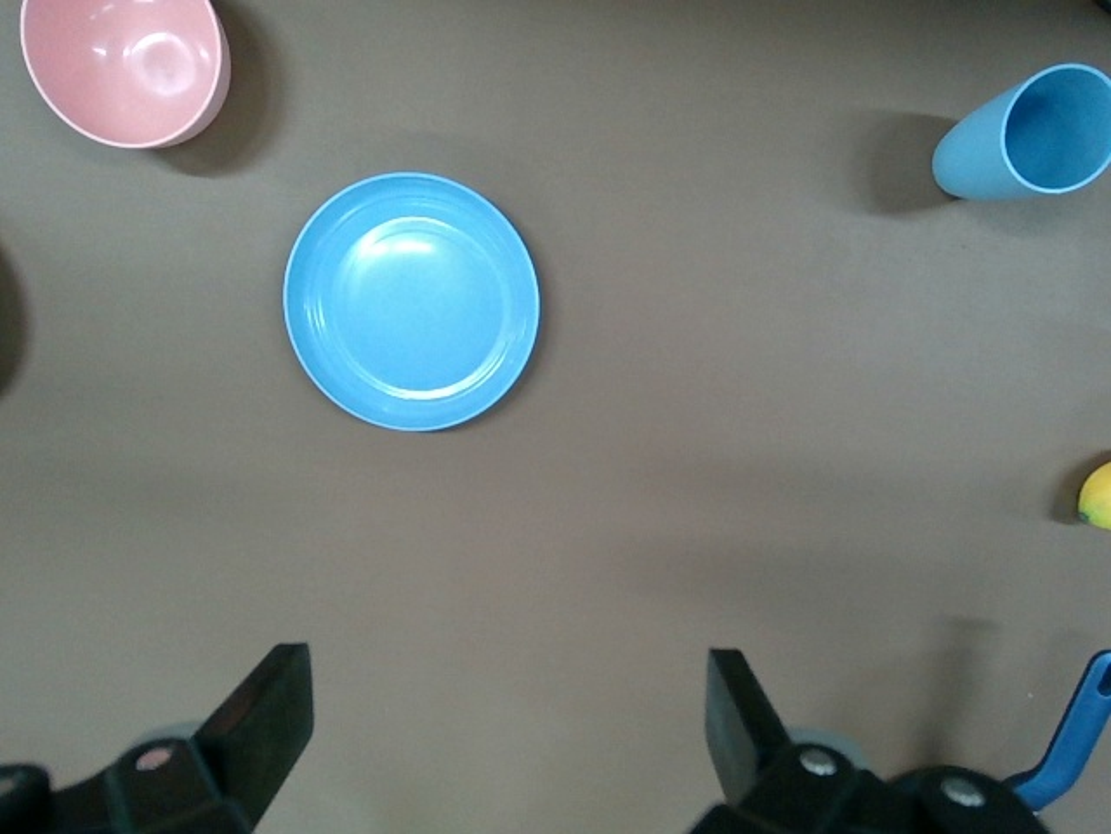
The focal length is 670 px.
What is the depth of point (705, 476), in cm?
57.1
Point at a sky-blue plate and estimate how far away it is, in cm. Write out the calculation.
Location: (412, 303)
Endpoints: (412, 172), (412, 431)
Span in pixels = 431 - 172 = 259 px
Actual span ~ 20.2 cm
Depth = focal length * actual span / span in pixels = 670 * 20.2 / 259 = 52.3 cm
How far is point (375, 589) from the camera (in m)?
0.589
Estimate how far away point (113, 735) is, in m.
0.615
